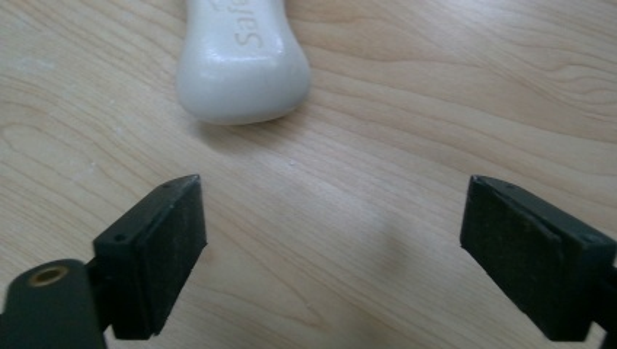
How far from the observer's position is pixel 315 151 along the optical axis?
5.20 inches

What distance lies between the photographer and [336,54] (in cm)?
14.6

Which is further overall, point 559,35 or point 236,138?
point 559,35

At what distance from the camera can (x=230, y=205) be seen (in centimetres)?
12.5

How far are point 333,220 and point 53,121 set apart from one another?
12.4 centimetres

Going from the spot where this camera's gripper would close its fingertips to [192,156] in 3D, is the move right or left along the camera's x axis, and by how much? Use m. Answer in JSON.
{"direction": "left", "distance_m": 0.056}

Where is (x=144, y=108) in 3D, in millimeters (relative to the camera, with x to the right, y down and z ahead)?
(-70, -28, 135)

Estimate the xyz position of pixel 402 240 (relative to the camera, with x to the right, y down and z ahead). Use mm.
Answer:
(37, 26, 124)

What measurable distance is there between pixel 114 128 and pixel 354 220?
106mm

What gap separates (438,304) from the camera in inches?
4.64

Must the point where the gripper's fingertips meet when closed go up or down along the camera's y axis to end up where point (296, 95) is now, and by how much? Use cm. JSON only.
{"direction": "up", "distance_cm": 3.6}

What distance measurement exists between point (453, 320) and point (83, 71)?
0.602 ft

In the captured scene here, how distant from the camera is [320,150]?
0.133m

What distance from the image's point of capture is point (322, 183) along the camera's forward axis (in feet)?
0.422

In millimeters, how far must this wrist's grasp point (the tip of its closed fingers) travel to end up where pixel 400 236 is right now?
35

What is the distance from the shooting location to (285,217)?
4.89 inches

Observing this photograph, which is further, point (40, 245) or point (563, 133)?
point (563, 133)

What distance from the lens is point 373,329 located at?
115 mm

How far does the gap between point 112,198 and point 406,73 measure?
5.34 inches

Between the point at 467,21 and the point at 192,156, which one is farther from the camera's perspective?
the point at 467,21

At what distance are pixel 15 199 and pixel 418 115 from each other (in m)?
0.167

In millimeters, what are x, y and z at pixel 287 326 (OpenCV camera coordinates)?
(-7, 55, 114)

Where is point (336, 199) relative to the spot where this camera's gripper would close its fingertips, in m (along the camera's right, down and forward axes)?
(0.003, 0.004, 0.015)

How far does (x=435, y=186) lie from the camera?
0.130m

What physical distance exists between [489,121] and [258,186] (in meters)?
0.105
